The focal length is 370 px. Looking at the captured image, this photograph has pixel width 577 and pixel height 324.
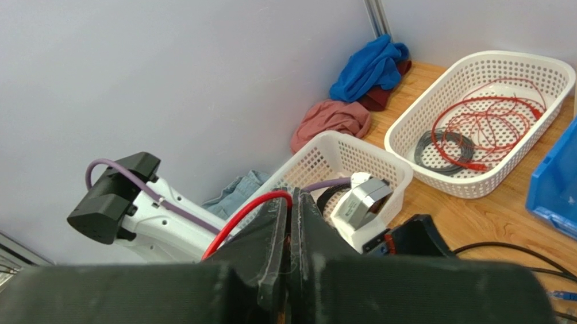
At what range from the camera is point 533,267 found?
1.869 feet

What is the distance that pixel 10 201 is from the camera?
2.365 feet

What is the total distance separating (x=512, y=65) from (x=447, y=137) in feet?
0.683

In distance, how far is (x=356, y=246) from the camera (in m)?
0.364

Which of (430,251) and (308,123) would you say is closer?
(430,251)

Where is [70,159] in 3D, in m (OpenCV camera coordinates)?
(-0.443, -0.004, 0.751)

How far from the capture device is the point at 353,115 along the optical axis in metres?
0.922

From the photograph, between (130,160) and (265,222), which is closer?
(265,222)

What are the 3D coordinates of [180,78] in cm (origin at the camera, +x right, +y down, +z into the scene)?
(-23.7, -18.4, 80.9)

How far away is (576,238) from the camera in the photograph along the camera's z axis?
551 mm

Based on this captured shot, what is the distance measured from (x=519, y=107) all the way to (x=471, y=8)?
0.234 m

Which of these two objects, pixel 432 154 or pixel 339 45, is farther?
pixel 339 45

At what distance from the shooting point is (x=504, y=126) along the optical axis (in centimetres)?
75.7

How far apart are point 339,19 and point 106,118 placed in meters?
0.624

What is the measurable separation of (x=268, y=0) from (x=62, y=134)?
0.528 meters

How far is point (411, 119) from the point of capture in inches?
31.63

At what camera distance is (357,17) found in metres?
0.999

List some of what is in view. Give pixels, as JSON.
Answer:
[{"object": "red cable", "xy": [236, 220]}]
